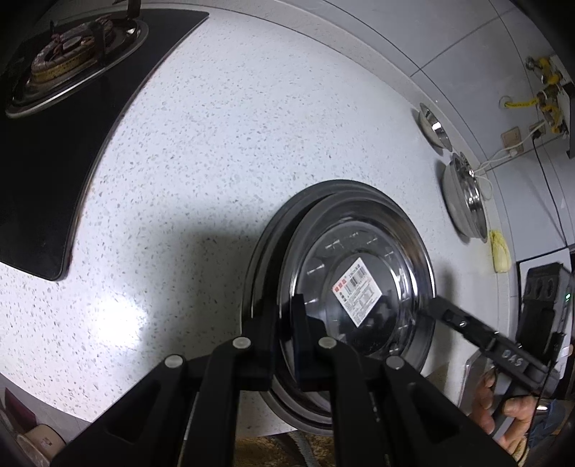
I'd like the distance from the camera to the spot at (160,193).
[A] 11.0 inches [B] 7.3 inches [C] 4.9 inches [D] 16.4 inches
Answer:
[C] 4.9 inches
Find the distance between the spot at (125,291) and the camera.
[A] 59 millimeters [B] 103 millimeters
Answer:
[B] 103 millimeters
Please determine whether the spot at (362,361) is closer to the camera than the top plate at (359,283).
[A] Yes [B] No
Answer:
[A] Yes
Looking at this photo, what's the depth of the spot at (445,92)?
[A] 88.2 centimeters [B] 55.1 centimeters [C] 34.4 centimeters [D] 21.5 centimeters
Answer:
[C] 34.4 centimeters
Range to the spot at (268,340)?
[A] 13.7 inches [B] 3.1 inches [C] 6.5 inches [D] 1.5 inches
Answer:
[B] 3.1 inches
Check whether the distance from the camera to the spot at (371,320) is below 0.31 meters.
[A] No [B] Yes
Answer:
[B] Yes
